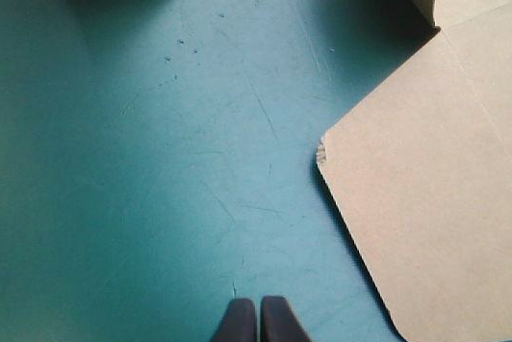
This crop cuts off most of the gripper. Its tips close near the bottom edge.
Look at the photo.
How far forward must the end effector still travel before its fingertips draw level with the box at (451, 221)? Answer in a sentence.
Projected onto the approach axis, the distance from the fingertips to the box at (451, 221) comes to 14.3 cm.
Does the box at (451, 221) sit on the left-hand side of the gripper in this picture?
No
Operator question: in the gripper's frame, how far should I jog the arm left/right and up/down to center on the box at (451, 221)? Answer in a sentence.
To center the box at (451, 221) on the tool axis, the gripper moves 10.9 cm to the right and 2.9 cm down.
